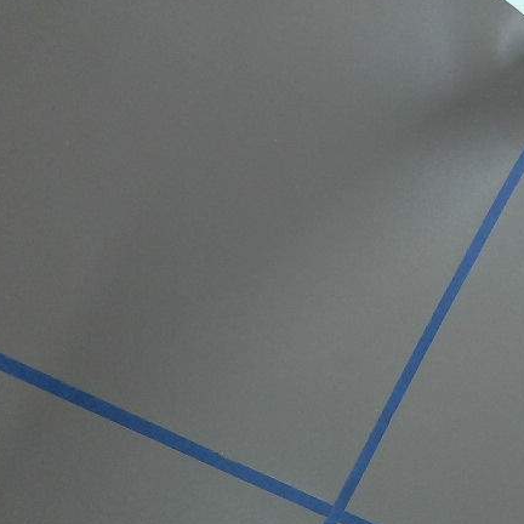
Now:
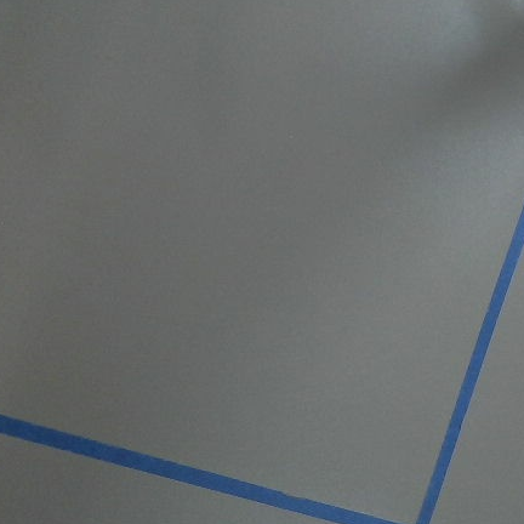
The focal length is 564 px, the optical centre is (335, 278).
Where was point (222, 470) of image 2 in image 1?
[168, 425]
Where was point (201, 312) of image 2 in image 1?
[172, 283]
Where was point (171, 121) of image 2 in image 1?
[171, 111]
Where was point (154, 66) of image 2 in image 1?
[163, 60]
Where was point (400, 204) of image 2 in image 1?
[365, 215]
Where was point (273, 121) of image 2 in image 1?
[262, 125]
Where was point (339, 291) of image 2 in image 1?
[297, 284]
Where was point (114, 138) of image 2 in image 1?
[118, 118]
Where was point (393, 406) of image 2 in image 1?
[331, 394]
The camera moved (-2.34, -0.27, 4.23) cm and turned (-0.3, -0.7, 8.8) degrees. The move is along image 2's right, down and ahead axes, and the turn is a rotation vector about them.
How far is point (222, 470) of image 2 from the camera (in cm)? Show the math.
Same point in image 1: (168, 425)
Lens distortion: small
Without the rotation = (168, 425) rotated by (0.3, 0.7, -8.8) degrees = (200, 445)
Disparity in y = 445 - 470 = -25 px
Pixels from centre = 445 - 278 = 167 px
Depth = (focal length * move down - pixels from centre * move ahead) / disparity = (564 * (-0.27) - 167 * 4.23) / (-25) = (-152.28 - 706.41) / (-25) = -858.69 / (-25) = 34.3 cm
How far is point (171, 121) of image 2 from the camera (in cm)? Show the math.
Same point in image 1: (171, 111)
Lens distortion: small
Without the rotation = (171, 111) rotated by (0.3, 0.7, -8.8) degrees = (154, 135)
Disparity in x = 154 - 171 = -17 px
Pixels from centre = 154 - 335 = -181 px
Depth = (focal length * move right - pixels from centre * move ahead) / disparity = (564 * (-2.34) - (-181) * 4.23) / (-17) = (-1319.76 - (-765.63)) / (-17) = -554.13 / (-17) = 32.6 cm
